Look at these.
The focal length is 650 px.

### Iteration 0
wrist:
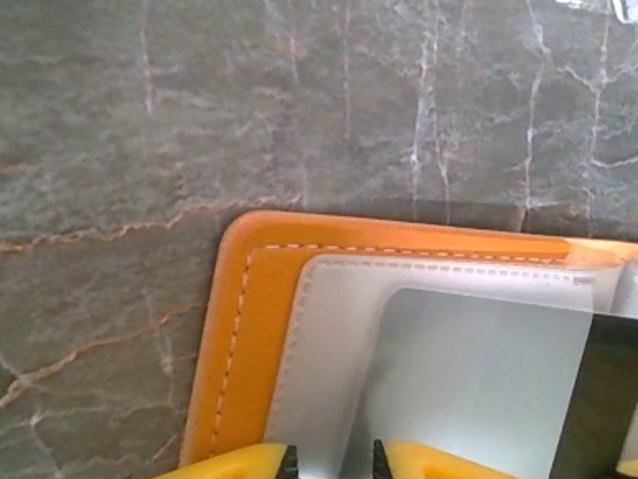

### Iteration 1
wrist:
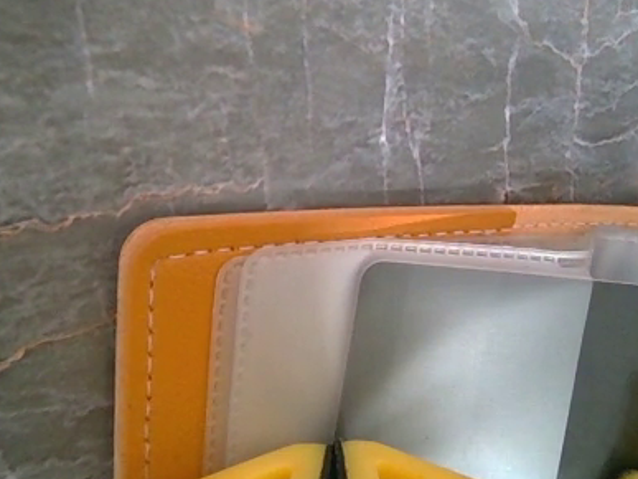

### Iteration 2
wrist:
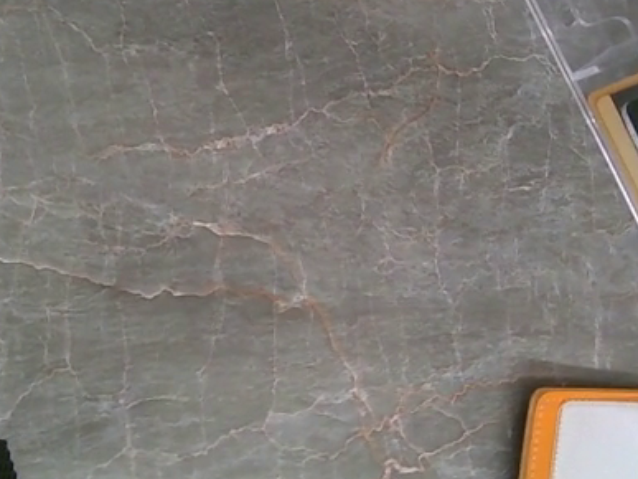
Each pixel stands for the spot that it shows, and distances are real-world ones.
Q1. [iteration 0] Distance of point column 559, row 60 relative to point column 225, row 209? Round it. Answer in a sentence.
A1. Going straight from point column 225, row 209 to point column 559, row 60 covers 2 inches.

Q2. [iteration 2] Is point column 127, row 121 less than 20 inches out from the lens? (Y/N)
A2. Y

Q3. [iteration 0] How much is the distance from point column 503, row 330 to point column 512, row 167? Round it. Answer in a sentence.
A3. Measured in 3D, the distance from point column 503, row 330 to point column 512, row 167 is 1 inch.

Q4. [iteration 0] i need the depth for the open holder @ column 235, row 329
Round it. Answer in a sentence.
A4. From the lens, the open holder @ column 235, row 329 is about 3 inches away.

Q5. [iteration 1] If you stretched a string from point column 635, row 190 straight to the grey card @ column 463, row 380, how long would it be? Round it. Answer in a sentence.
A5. The actual distance between point column 635, row 190 and the grey card @ column 463, row 380 is close to 2 inches.

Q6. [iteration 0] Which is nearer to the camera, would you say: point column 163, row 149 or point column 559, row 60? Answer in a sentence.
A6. Comparing how far point column 163, row 149 and point column 559, row 60 are from the camera, the nearer is point column 163, row 149.

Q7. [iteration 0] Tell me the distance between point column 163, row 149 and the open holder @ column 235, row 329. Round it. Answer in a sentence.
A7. The Euclidean distance from point column 163, row 149 to the open holder @ column 235, row 329 measures 1 inch.

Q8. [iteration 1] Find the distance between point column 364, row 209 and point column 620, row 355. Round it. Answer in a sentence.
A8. A straight line from point column 364, row 209 to point column 620, row 355 would be 2 inches long.

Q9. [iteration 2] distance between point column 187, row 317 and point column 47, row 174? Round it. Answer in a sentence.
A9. Measured point to point, point column 187, row 317 and point column 47, row 174 are 2 inches apart.

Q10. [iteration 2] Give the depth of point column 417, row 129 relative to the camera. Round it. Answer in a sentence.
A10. Point column 417, row 129 sits 8 inches from the camera.

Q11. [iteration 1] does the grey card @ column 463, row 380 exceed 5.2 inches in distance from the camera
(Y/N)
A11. N

